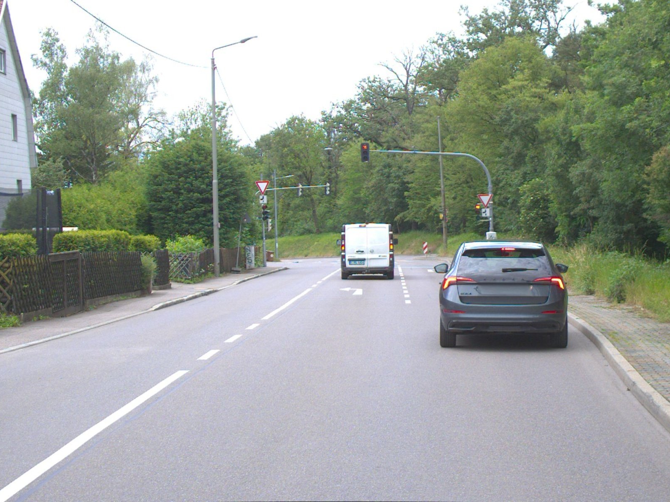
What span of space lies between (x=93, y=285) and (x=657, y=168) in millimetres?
23444

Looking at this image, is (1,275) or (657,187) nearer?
(1,275)

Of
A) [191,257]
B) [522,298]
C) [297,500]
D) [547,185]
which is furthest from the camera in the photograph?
[547,185]

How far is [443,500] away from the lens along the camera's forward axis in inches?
346

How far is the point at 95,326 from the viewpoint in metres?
27.9

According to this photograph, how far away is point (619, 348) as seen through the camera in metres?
18.9

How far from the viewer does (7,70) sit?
6352 cm

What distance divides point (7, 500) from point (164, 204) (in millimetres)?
51978

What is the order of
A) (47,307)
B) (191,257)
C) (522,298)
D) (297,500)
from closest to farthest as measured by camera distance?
(297,500) → (522,298) → (47,307) → (191,257)

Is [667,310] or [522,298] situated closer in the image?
[522,298]

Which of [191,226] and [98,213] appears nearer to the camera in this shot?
[98,213]

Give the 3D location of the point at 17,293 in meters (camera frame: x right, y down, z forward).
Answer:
(-5.87, 0.77, 26.53)

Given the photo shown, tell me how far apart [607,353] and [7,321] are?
1175 centimetres

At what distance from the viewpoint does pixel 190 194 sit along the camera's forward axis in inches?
2357

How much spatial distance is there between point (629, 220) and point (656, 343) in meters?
42.2

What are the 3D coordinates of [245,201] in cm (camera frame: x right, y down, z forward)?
(-377, -207, 6030)

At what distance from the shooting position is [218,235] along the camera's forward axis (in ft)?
195

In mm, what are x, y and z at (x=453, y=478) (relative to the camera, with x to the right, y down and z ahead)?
(790, 1503, 9553)

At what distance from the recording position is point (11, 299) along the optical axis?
26.3 metres

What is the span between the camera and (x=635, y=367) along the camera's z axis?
16.3 meters

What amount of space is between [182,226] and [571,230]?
21.7 metres

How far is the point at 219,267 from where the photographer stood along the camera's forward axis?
5261cm

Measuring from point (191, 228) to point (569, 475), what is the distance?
166 feet
